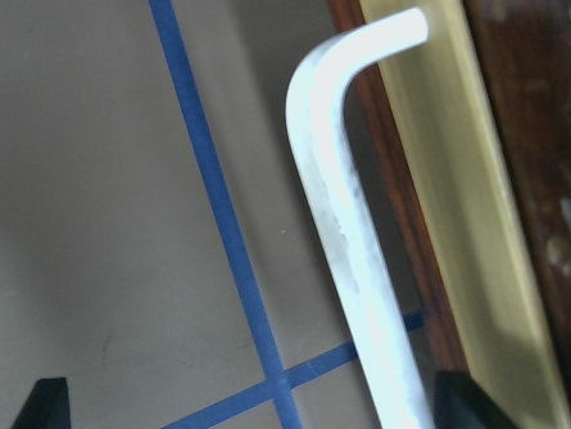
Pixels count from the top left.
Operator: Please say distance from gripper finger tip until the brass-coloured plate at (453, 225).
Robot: Around 7.1 centimetres, I'd say.
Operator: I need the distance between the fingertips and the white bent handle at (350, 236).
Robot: About 5.3 centimetres from the white bent handle at (350, 236).
